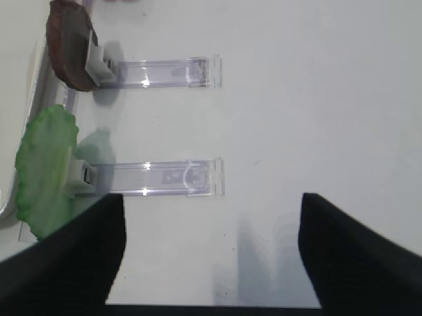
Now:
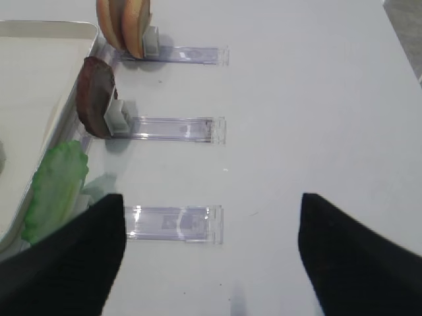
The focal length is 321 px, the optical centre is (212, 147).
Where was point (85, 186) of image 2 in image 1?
[78, 145]
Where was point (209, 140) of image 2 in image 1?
[204, 84]
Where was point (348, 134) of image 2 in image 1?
[357, 65]
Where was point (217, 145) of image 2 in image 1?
[214, 90]
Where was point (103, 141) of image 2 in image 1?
[91, 92]
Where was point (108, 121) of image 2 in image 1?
[91, 72]
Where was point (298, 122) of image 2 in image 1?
[302, 54]
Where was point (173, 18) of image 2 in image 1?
out of view
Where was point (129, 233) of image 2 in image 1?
[130, 191]
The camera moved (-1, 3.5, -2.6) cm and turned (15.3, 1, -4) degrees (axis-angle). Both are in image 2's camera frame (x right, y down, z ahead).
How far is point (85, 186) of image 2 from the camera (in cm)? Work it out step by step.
Same point in image 1: (78, 145)
Lens distortion: small
With the camera's turn undone = (78, 145) rotated by (-15.3, -1, 4) degrees = (64, 223)
Parallax in y = 223 - 186 = 37 px
Pixels from centre = 223 - 147 = 76 px
Depth = (focal length * move down - pixels from centre * move ahead) / parallax = (321 * 3.5 - 76 * (-2.6)) / 37 = (1123.5 - (-197.6)) / 37 = 1321.1 / 37 = 35.7 cm
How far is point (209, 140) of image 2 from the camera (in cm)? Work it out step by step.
Same point in image 1: (204, 84)
Lens distortion: small
With the camera's turn undone = (204, 84) rotated by (-15.3, -1, 4) degrees = (200, 170)
Parallax in y = 170 - 140 = 30 px
Pixels from centre = 170 - 147 = 23 px
Depth = (focal length * move down - pixels from centre * move ahead) / parallax = (321 * 3.5 - 23 * (-2.6)) / 30 = (1123.5 - (-59.8)) / 30 = 1183.3 / 30 = 39.4 cm
